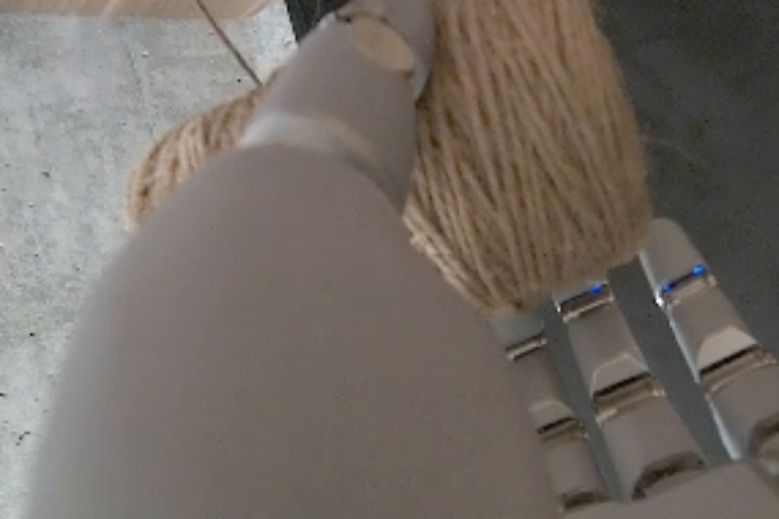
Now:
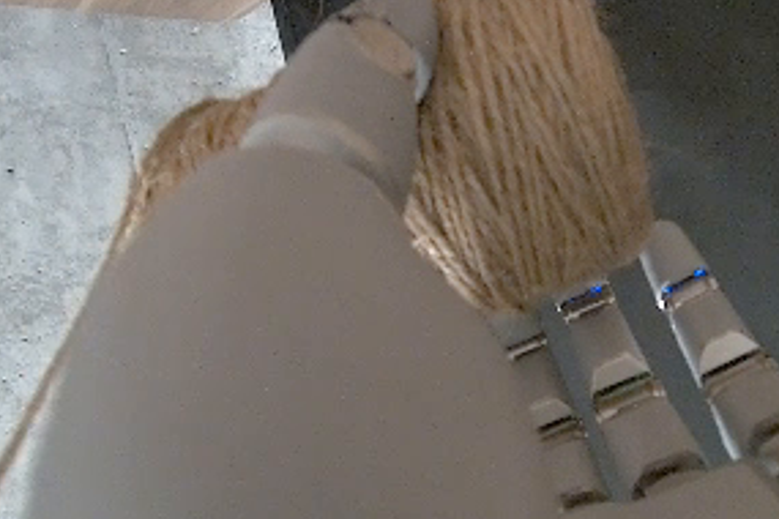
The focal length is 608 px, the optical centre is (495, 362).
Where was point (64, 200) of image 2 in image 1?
[97, 201]
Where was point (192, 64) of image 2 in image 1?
[211, 62]
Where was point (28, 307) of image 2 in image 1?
[69, 304]
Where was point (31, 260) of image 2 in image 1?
[70, 259]
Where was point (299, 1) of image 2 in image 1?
out of view
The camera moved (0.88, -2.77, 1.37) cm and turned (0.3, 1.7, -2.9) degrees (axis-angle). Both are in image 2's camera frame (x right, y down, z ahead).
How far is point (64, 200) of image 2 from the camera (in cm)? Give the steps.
Same point in image 1: (97, 201)
Lens distortion: small, but non-square pixels can throw off triangulation
Depth by eye ~ 70.4 cm
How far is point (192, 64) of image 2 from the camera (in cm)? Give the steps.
Same point in image 1: (211, 62)
Lens distortion: small, but non-square pixels can throw off triangulation
Depth by eye ~ 78.8 cm
